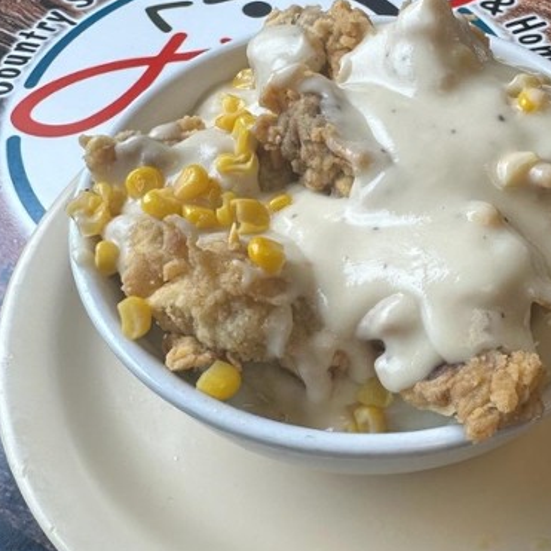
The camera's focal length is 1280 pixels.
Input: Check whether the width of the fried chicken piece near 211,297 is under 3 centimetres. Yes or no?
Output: no
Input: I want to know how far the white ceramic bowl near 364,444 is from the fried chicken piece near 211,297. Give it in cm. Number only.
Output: 5.8
